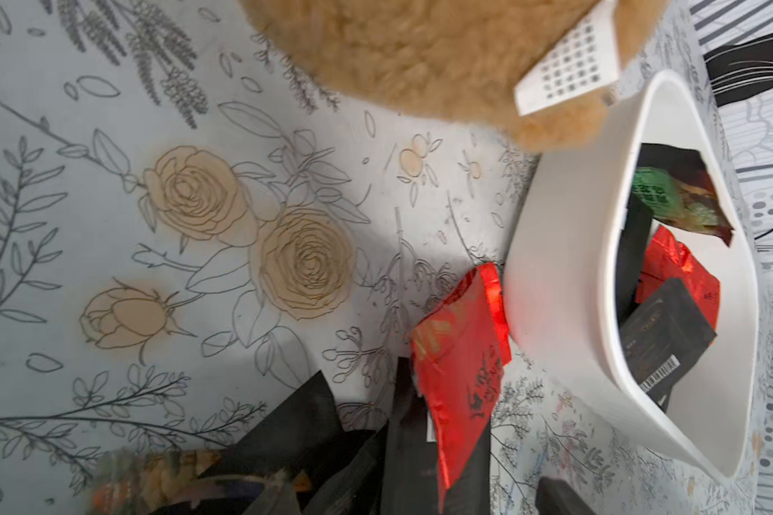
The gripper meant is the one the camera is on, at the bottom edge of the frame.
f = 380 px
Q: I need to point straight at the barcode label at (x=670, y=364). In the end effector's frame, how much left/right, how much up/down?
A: right by 16.9cm, then down by 6.5cm
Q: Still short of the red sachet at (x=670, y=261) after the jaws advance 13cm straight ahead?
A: yes
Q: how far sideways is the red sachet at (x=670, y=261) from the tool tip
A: right by 17.2cm
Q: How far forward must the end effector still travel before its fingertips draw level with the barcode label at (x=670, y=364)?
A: 13.3cm
